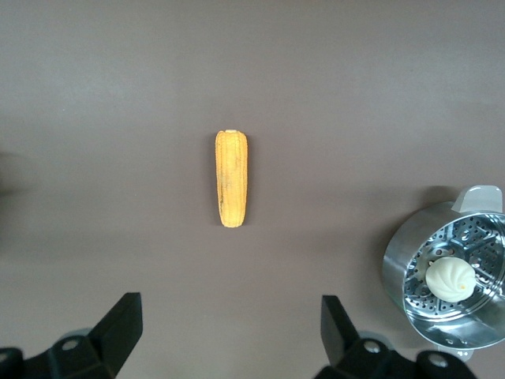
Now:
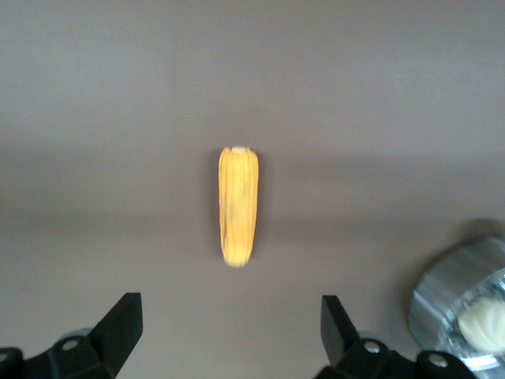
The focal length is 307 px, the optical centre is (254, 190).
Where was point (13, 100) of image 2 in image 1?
[53, 98]
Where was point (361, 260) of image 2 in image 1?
[338, 225]
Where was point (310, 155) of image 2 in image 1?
[289, 136]
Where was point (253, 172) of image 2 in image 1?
[243, 148]
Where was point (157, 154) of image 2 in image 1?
[166, 138]
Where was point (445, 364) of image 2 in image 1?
on the gripper
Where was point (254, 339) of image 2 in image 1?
[250, 298]
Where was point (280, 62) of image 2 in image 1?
[262, 62]
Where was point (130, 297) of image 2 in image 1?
on the gripper
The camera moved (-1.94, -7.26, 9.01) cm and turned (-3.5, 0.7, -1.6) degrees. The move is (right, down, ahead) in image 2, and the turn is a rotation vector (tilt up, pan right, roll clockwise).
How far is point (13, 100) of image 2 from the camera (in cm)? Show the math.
In image 1: (53, 98)
Lens distortion: small
Without the rotation = (53, 98) rotated by (3.5, -0.7, 1.6) degrees = (46, 70)
Shift in x = 46 - 13 = 33 px
Pixels from centre = 46 - 254 = -208 px
Depth = (focal length × move right - pixels from centre × move ahead) / shift = (307 × (-1.94) - (-208) × 9.01) / 33 = (-595.58 - (-1874.08)) / 33 = 1278.5 / 33 = 38.7 cm
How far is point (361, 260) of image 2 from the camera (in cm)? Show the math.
In image 1: (338, 225)
Lens distortion: small
Without the rotation = (338, 225) rotated by (3.5, -0.7, 1.6) degrees = (333, 208)
Shift in y = 208 - 260 = -52 px
Pixels from centre = 208 - 190 = 18 px
Depth = (focal length × move down - pixels from centre × move ahead) / shift = (307 × (-7.26) - 18 × 9.01) / (-52) = (-2228.82 - 162.18) / (-52) = -2391 / (-52) = 46.0 cm
